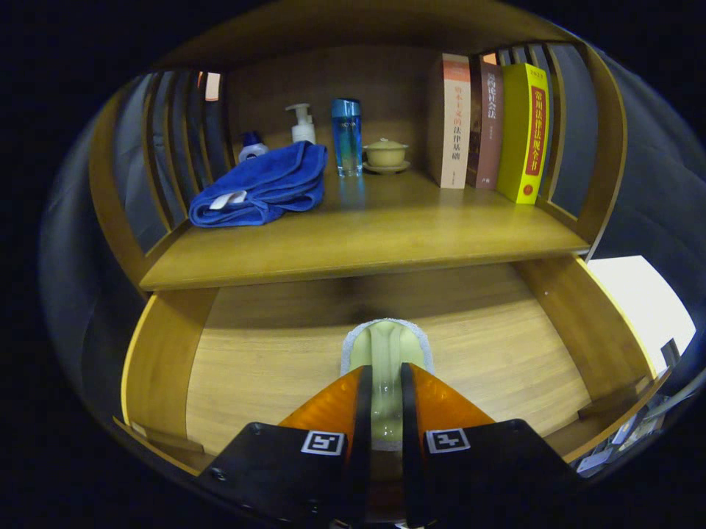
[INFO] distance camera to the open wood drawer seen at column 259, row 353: 27 cm
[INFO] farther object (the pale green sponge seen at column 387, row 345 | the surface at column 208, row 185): The surface at column 208, row 185
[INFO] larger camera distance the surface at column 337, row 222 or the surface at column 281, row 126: The surface at column 281, row 126
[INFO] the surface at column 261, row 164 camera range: 29 cm
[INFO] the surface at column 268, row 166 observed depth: 29 cm
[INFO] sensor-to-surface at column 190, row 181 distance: 31 cm
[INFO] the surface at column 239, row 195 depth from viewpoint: 27 cm
